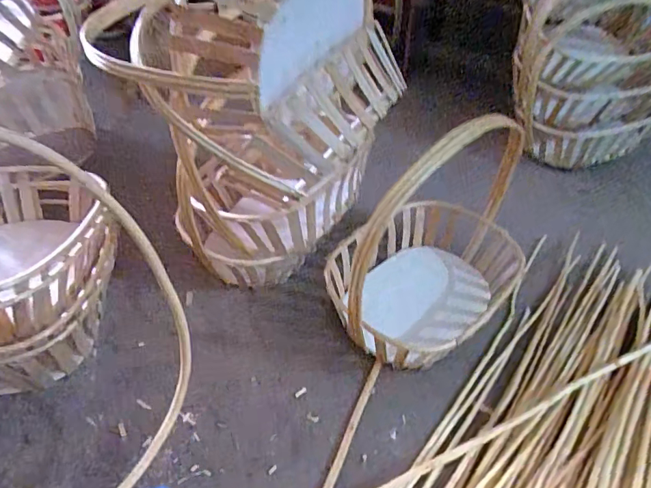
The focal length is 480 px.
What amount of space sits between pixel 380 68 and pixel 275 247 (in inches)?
14.30

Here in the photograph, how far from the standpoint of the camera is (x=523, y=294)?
0.993 metres

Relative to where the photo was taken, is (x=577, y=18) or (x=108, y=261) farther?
(x=577, y=18)

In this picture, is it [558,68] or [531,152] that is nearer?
[558,68]

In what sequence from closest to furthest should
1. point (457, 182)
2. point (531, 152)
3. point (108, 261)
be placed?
point (108, 261) < point (457, 182) < point (531, 152)

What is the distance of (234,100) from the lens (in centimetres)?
64.7

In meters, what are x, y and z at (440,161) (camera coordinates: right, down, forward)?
(0.153, -0.110, 0.642)

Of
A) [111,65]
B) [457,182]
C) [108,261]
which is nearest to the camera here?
[111,65]

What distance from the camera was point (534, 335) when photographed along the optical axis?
91.7 cm

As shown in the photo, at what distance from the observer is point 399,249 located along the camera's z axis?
1044 mm

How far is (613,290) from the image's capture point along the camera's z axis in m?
0.982

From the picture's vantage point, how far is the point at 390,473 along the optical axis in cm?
71.6

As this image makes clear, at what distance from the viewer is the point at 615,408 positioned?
0.750 meters

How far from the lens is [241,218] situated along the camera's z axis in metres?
0.800

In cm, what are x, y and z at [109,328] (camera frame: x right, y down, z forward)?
(-39.4, 15.4, 87.3)

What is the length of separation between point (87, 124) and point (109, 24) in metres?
0.422

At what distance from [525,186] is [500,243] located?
20.10 inches

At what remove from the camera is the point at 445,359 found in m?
0.863

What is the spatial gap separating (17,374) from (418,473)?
64.4 centimetres

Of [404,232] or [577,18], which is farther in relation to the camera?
[577,18]

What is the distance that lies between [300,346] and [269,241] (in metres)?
0.211

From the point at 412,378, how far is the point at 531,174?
847 millimetres

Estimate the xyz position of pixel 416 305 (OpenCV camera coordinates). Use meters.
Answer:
(0.179, 0.121, 0.950)
